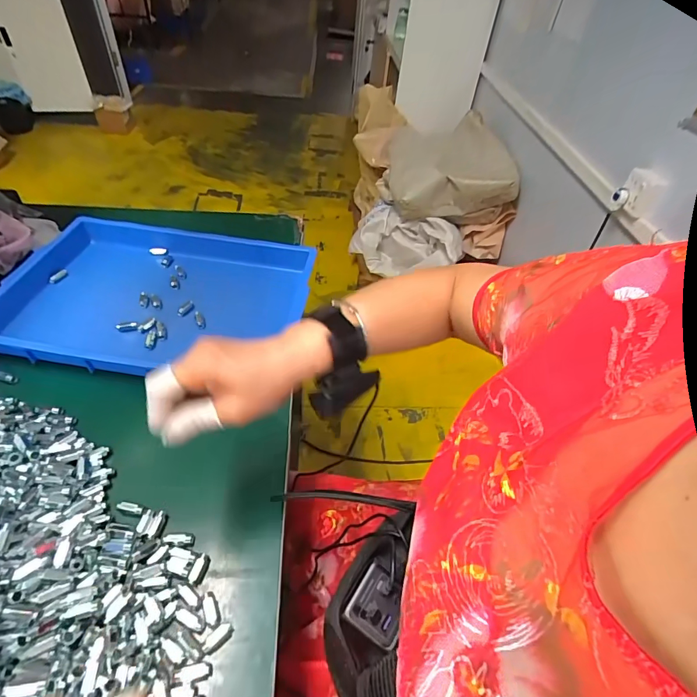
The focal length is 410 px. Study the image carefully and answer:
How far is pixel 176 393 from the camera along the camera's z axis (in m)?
0.30

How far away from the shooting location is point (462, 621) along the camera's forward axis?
0.636 ft

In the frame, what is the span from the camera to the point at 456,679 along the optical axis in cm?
17.9

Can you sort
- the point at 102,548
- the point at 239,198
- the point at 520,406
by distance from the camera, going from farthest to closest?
the point at 239,198 > the point at 102,548 > the point at 520,406

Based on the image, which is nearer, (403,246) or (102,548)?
(102,548)

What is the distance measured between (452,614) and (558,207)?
72.74 inches

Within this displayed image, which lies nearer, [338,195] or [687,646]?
[687,646]

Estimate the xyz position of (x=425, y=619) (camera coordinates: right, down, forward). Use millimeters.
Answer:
(38, 132, 202)

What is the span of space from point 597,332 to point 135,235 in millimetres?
725

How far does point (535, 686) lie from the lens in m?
0.16

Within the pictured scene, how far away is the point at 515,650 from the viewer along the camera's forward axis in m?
0.18

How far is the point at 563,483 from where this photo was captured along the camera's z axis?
0.644 ft

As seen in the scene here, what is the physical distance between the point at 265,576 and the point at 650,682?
0.34 metres

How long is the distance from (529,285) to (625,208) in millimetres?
992

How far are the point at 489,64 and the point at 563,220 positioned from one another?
1.03 meters

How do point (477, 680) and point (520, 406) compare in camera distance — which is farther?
point (520, 406)

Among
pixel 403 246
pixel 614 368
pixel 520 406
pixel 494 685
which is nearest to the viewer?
pixel 494 685

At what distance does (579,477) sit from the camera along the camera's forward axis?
0.637ft

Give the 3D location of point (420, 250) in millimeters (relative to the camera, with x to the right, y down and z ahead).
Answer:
(311, -431, 1776)

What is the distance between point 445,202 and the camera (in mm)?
1666

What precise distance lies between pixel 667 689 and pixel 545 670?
46 millimetres

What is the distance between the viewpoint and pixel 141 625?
1.157 ft

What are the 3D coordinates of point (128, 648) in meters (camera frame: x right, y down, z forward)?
(-0.185, 0.252, 0.343)
